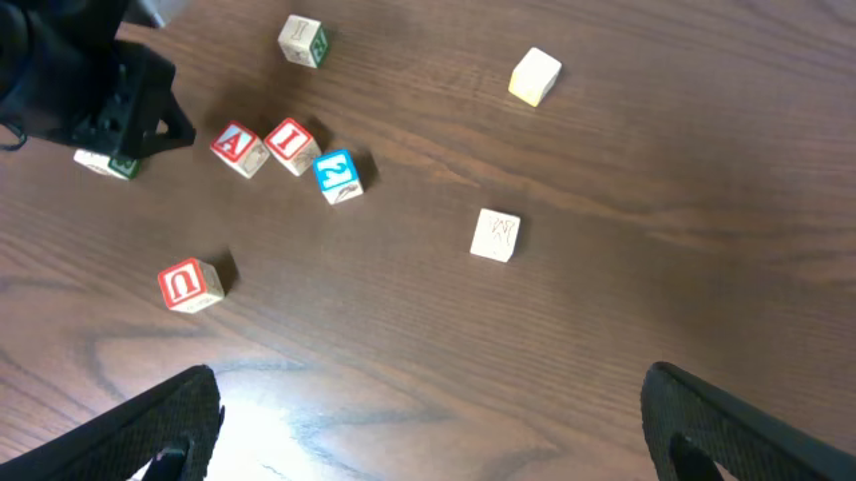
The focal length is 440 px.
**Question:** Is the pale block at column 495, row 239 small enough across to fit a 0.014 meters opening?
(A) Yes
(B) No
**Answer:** B

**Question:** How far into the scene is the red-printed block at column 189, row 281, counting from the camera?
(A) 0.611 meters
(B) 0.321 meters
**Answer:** B

